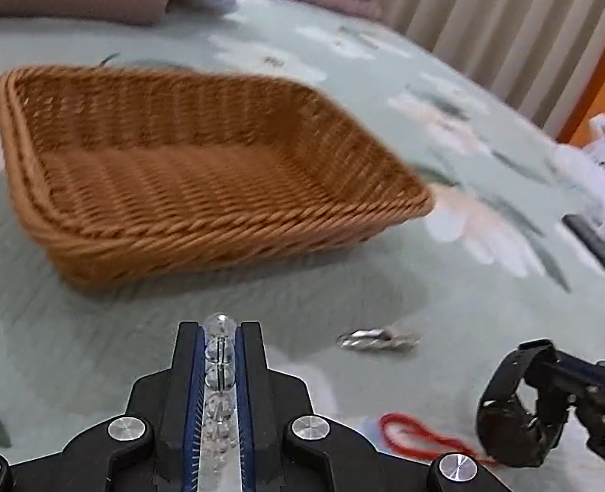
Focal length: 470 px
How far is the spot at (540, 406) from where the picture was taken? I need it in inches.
It's 9.5 inches away.
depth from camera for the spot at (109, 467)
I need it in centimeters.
Depth: 6.5 centimeters.
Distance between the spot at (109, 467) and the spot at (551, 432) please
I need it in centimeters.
Around 26.1 centimeters, point to point.
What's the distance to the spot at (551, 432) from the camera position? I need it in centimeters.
Estimated at 23.8 centimeters.
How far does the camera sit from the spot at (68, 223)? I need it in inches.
Approximately 7.2 inches.
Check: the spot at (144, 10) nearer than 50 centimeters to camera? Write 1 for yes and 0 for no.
0
